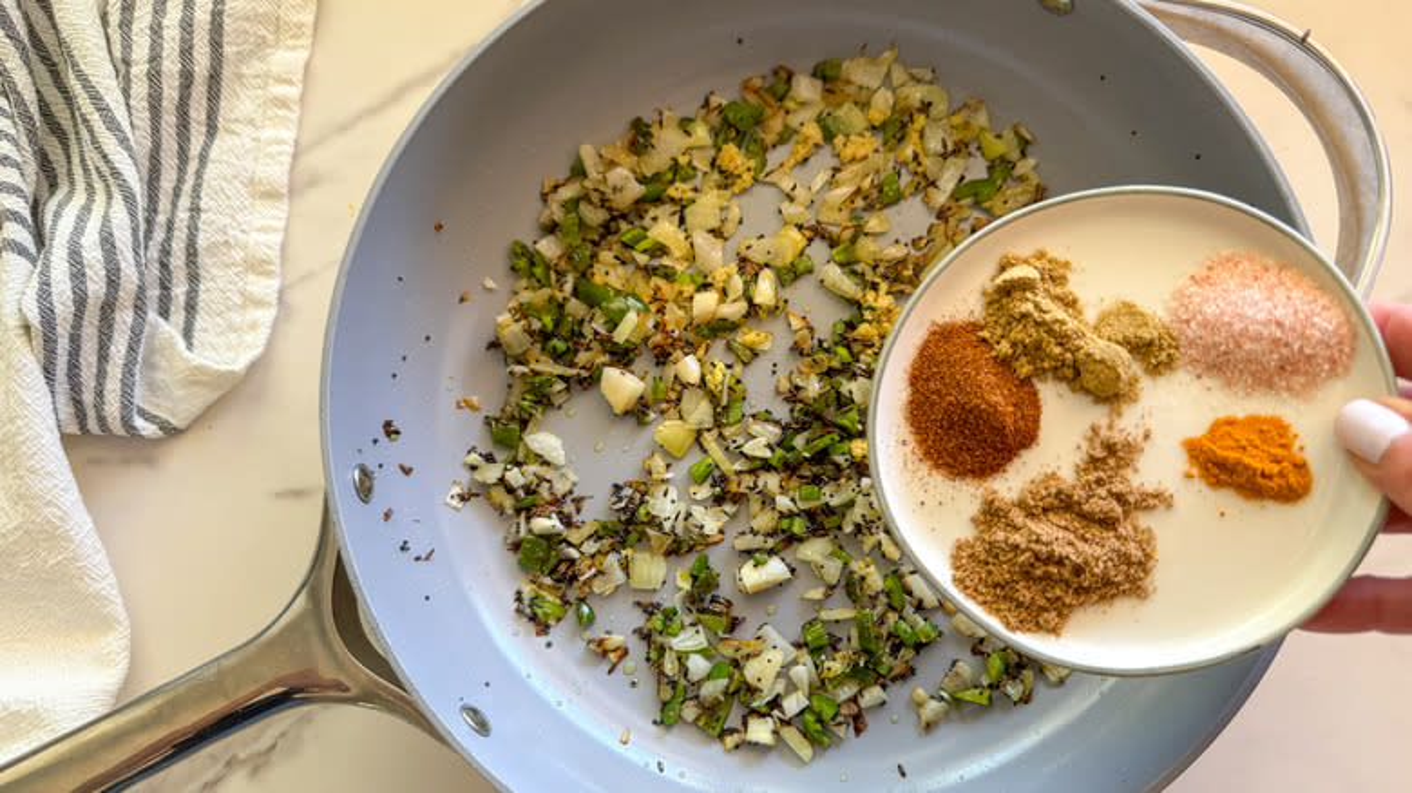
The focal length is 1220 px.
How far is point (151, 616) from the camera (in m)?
0.344
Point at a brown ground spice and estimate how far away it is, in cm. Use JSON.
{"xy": [1063, 538], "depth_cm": 28.3}
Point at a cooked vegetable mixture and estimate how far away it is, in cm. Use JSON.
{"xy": [686, 382], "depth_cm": 34.5}
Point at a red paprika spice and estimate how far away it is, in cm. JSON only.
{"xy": [967, 404], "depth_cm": 28.6}
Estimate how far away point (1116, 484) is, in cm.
28.5
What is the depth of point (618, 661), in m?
0.349
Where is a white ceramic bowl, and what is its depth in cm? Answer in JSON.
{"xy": [1206, 527], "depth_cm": 28.8}
